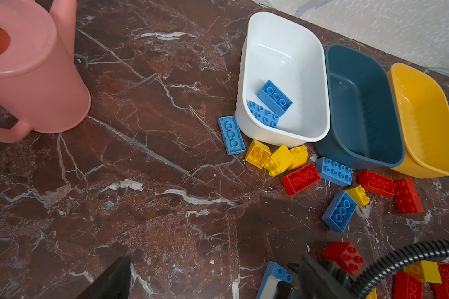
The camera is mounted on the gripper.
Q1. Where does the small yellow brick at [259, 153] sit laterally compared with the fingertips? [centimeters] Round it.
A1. Right by 8 cm

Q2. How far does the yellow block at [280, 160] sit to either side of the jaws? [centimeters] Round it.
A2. Right by 11 cm

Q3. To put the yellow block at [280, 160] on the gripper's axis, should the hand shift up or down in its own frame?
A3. Down

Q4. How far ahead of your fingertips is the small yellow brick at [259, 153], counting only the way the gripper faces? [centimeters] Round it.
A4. 23 cm

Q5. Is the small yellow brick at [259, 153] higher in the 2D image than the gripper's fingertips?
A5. Yes

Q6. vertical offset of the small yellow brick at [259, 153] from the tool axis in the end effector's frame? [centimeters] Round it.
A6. Down by 6 cm

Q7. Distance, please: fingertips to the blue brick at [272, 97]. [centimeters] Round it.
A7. 34 cm

